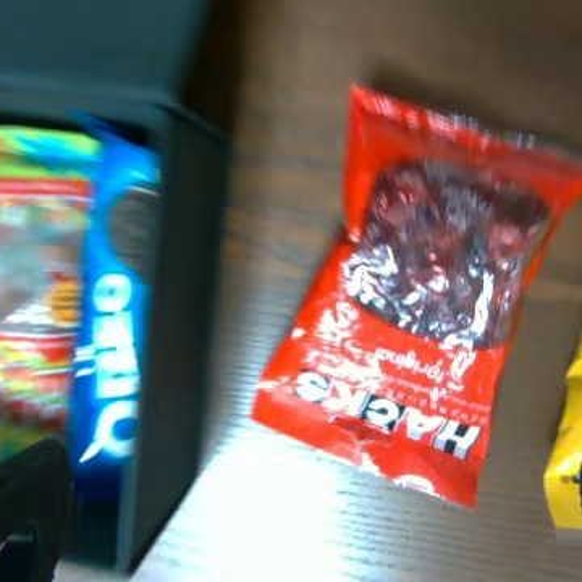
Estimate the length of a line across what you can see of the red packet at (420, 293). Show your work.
Physical span ≈ 16.3 cm
Edge pixels: (363, 467), (476, 127)
Span in pixels = √((476 - 363)² + (467 - 127)²) = 358 px
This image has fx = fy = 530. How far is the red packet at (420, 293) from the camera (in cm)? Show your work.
Depth = focal length × physical span / span in pixels = 530 × 16.3 / 358 = 24.1 cm
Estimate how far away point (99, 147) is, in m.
0.220
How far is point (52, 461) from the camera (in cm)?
9.2
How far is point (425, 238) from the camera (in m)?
0.220
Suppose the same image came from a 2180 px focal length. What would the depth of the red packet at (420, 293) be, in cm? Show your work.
Depth = focal length × physical span / span in pixels = 2180 × 16.3 / 358 = 99.3 cm
